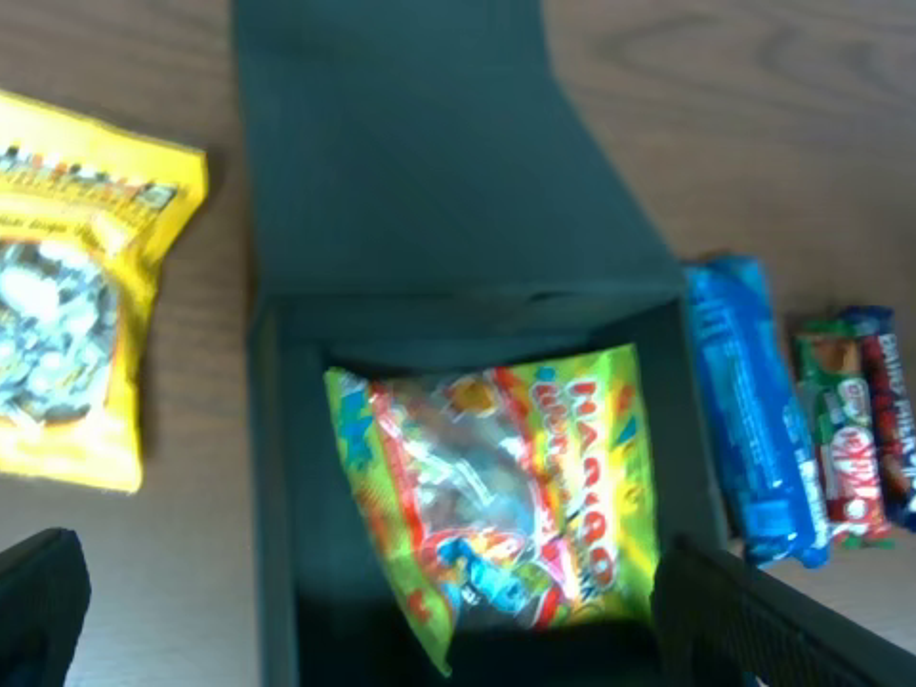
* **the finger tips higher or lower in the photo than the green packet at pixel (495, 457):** lower
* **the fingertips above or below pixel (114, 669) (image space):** above
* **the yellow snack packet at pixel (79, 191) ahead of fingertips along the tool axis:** 19.8 cm
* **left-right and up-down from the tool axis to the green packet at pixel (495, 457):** 6.3 cm to the right; 11.1 cm down
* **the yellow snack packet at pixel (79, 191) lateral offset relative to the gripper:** 12.4 cm to the left
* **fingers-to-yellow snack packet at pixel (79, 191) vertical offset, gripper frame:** 1.4 cm up
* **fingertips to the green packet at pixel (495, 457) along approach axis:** 17.8 cm
